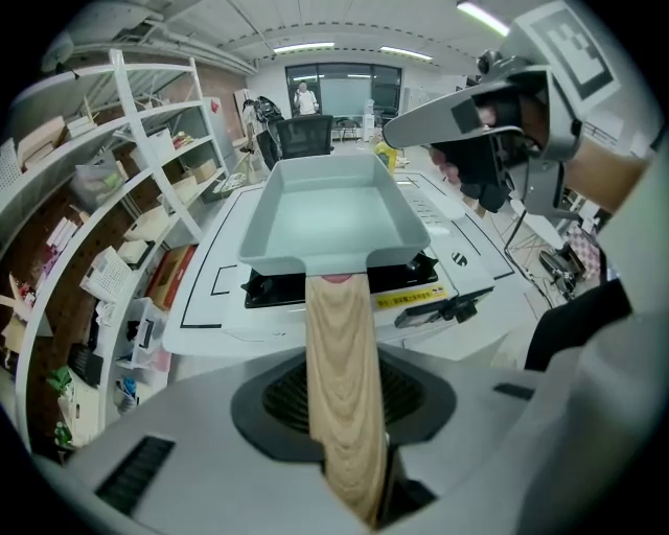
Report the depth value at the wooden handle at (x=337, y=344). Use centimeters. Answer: I'd say 8.2 cm.
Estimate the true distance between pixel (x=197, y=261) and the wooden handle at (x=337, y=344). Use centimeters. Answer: 42.5 cm or so.
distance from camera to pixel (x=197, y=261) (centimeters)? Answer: The depth is 31.8 cm.
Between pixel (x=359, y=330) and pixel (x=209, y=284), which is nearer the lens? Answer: It looks like pixel (x=359, y=330) is nearer.
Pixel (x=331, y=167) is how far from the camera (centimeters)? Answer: The camera is 18.7 cm from pixel (x=331, y=167).
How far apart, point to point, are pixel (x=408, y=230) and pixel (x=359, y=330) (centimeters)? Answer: Roughly 10.1 cm.
